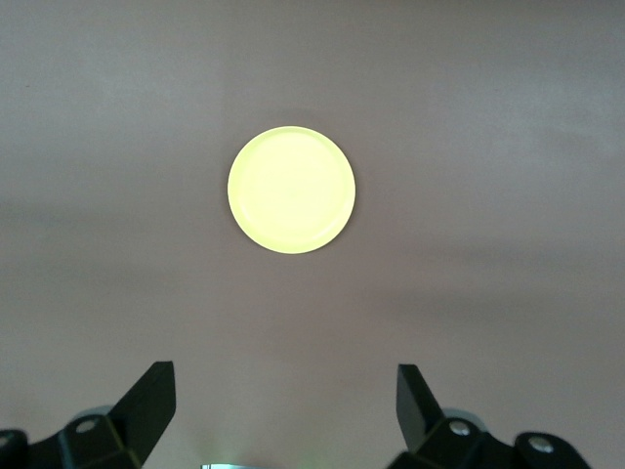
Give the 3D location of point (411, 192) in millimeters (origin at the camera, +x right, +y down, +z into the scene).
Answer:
(144, -64, 562)

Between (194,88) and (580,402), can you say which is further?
(580,402)

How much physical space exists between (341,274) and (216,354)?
0.816 feet

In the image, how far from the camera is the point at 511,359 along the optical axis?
0.620m

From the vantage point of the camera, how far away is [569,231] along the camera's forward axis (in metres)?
0.572

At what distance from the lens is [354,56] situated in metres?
0.522

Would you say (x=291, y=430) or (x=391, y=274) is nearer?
(x=391, y=274)

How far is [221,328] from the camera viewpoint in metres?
0.615

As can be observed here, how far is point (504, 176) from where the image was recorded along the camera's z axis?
1.821 ft

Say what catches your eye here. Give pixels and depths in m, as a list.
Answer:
- yellow plate [291,191]: 0.561 m

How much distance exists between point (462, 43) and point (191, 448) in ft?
2.584

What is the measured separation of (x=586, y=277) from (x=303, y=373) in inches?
18.81

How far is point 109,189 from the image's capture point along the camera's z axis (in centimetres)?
56.7

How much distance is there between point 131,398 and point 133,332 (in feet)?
1.849

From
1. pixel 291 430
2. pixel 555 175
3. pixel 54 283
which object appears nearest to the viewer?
pixel 555 175

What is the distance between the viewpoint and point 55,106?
54.1 centimetres

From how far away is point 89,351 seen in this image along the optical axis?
2.059 feet

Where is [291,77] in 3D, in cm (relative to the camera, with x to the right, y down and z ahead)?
(-3.3, -22.2, 52.9)
